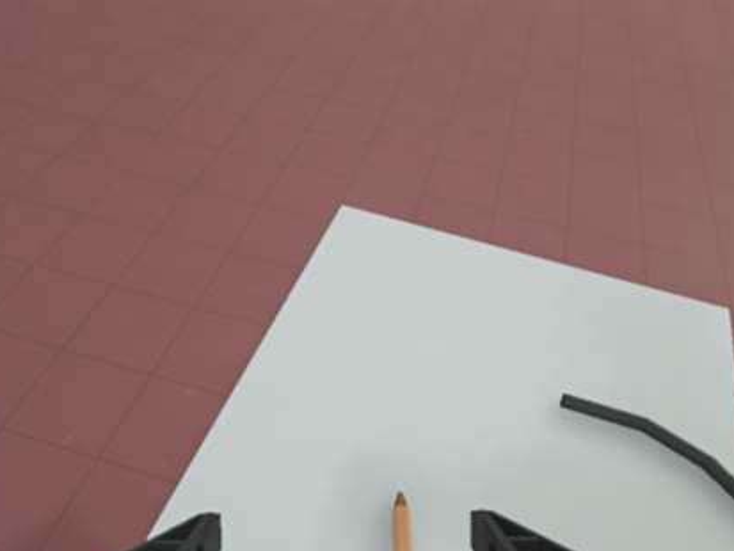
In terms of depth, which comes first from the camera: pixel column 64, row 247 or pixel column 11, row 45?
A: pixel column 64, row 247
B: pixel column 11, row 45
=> A
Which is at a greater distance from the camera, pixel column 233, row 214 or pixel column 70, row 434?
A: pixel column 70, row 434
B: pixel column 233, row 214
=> B
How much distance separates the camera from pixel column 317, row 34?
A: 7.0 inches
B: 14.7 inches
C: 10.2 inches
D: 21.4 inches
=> D
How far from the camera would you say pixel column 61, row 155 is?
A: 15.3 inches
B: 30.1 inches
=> A
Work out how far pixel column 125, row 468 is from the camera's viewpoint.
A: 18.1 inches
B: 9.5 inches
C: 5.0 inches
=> B
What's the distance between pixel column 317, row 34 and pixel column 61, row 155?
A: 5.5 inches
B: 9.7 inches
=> B
